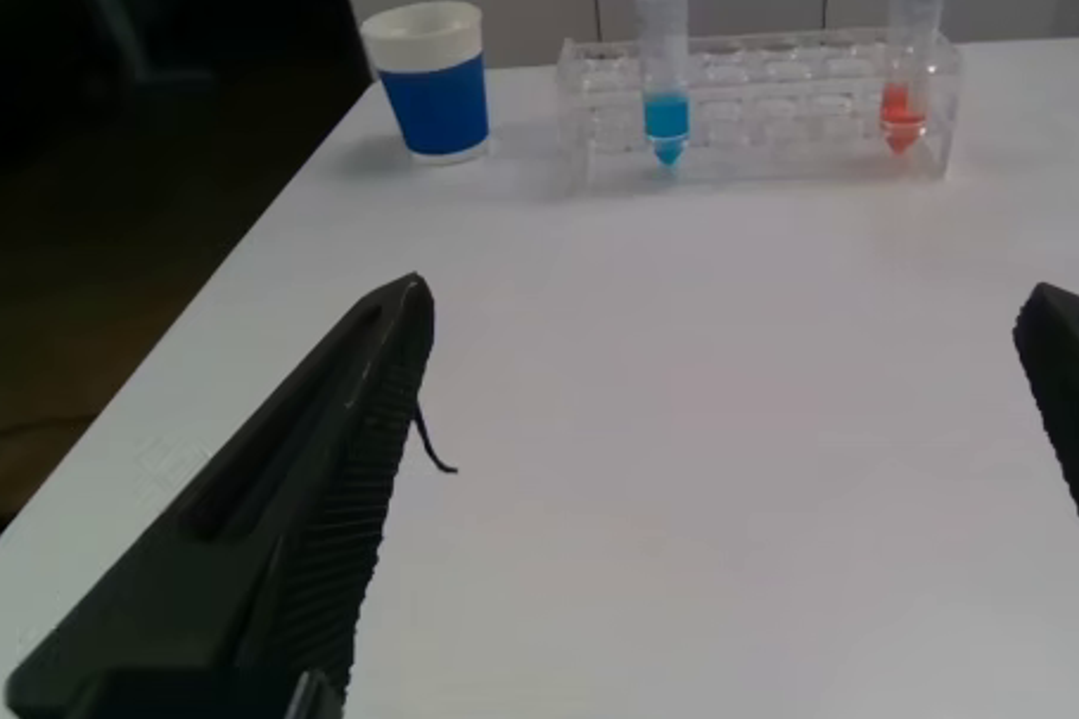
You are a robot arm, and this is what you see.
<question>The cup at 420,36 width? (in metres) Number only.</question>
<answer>0.064</answer>
